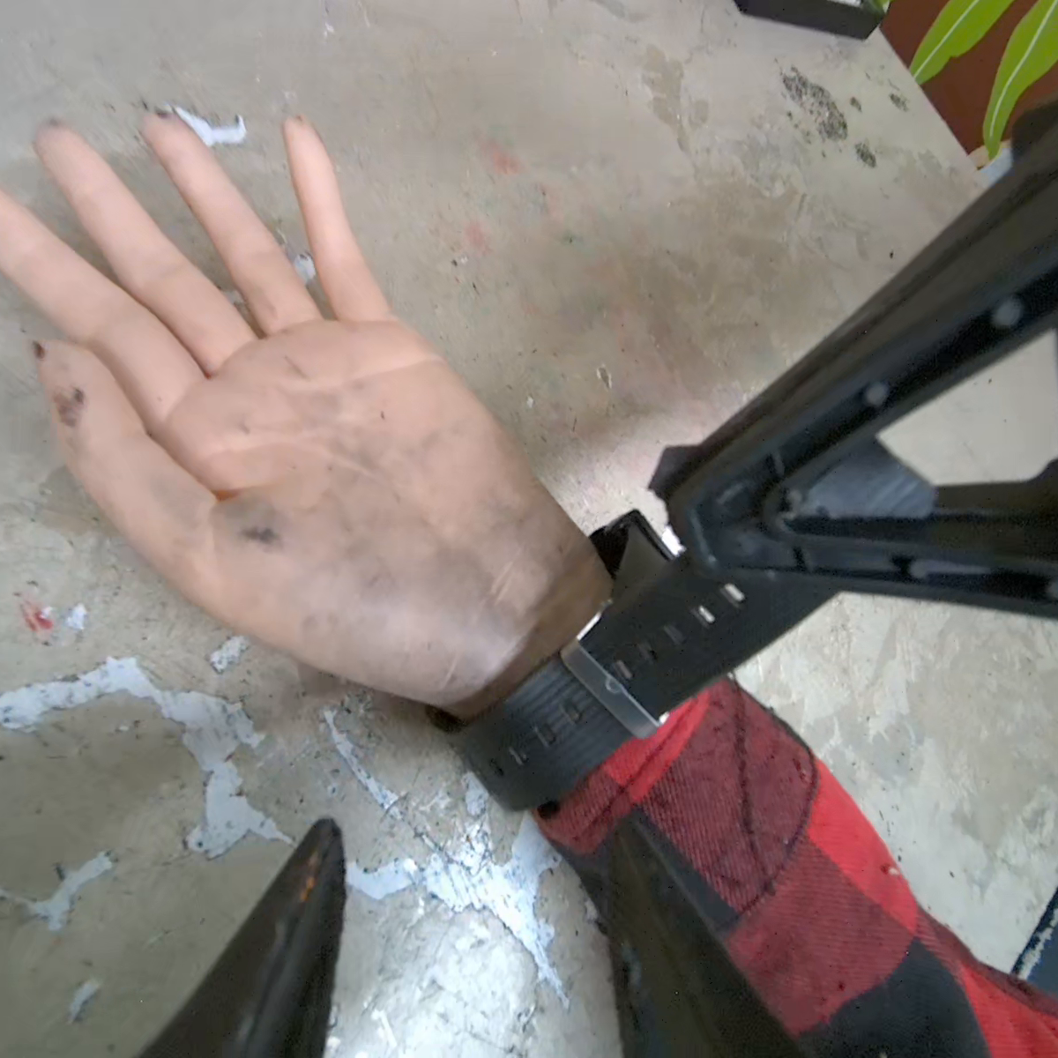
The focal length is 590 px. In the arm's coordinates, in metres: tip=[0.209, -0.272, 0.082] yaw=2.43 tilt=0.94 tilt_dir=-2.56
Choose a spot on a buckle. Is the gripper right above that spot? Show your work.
Buckle: at (613, 688)
Where the gripper would land: (385, 834)
Gap right in the picture ≈ 0.030 m
Gap up in the picture ≈ 0.026 m
Picture right, in the arm's axes = (cos(yaw), sin(yaw)) = (cos(2.43), sin(2.43)) = (-0.757, 0.653)
Picture up, in the arm's axes = (-sin(yaw), cos(yaw)) = (-0.653, -0.757)
Move = gap right × picture right + gap up × picture up = 0.030 × (-0.757, 0.653) + 0.026 × (-0.653, -0.757) = (-0.040, 0.000) m
Target = tip + move = (0.209, -0.272) + (-0.040, 0.000) = (0.169, -0.272) m
Length of the move = √((-0.040)² + 0.000²) = 0.040 m
Lined up (within 0.02 m)? 0.040 ≥ 0.02, so no
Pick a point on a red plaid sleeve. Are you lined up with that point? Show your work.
Red plaid sleeve: at (786, 853)
Where the gripper would land: (385, 834)
Gap right in the picture ≈ 0.071 m
Gap up in the picture ≈ -0.002 m
Picture right, in the arm's axes = (cos(yaw), sin(yaw)) = (cos(2.43), sin(2.43)) = (-0.757, 0.653)
Picture up, in the arm's axes = (-sin(yaw), cos(yaw)) = (-0.653, -0.757)
Move = gap right × picture right + gap up × picture up = 0.071 × (-0.757, 0.653) + (-0.002) × (-0.653, -0.757) = (-0.052, 0.048) m
Target = tip + move = (0.209, -0.272) + (-0.052, 0.048) = (0.157, -0.224) m
Length of the move = √((-0.052)² + 0.048²) = 0.071 m
Lined up (within 0.02 m)? 0.071 ≥ 0.02, so no
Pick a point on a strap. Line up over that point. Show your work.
Strap: at (556, 732)
Where the gripper would land: (385, 834)
Gap right in the picture ≈ 0.023 m
Gap up in the picture ≈ 0.020 m
Picture right, in the arm's axes = (cos(yaw), sin(yaw)) = (cos(2.43), sin(2.43)) = (-0.757, 0.653)
Picture up, in the arm's axes = (-sin(yaw), cos(yaw)) = (-0.653, -0.757)
Move = gap right × picture right + gap up × picture up = 0.023 × (-0.757, 0.653) + 0.020 × (-0.653, -0.757) = (-0.030, 0.000) m
Target = tip + move = (0.209, -0.272) + (-0.030, 0.000) = (0.179, -0.272) m
Length of the move = √((-0.030)² + 0.000²) = 0.030 m
Lined up already (within 0.02 m)? 0.030 ≥ 0.02, so no
